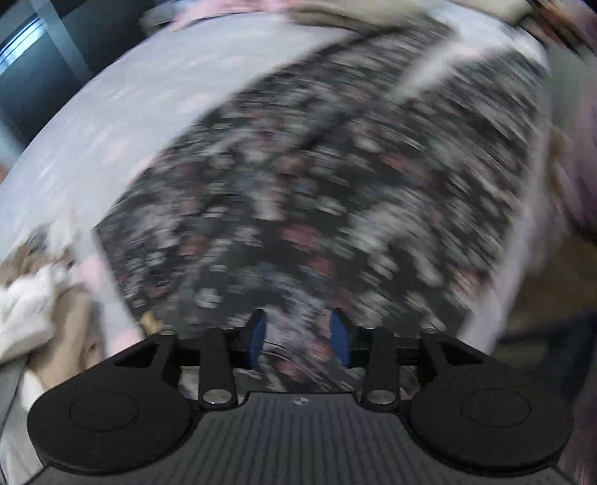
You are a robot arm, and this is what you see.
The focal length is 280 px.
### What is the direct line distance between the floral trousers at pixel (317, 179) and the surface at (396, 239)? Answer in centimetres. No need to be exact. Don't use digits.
Nine centimetres

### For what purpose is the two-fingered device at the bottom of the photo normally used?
Gripping and holding objects

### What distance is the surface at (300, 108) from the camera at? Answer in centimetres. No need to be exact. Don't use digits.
Thirty-one centimetres

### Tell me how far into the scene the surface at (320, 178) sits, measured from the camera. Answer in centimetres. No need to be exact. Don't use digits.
Twenty-five centimetres

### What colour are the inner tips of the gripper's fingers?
The inner tips of the gripper's fingers are blue.

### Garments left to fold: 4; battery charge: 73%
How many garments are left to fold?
4 garments

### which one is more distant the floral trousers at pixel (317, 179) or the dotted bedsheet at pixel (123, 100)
The dotted bedsheet

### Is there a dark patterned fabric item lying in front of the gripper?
Yes, a dark patterned fabric item lies in front of the gripper.

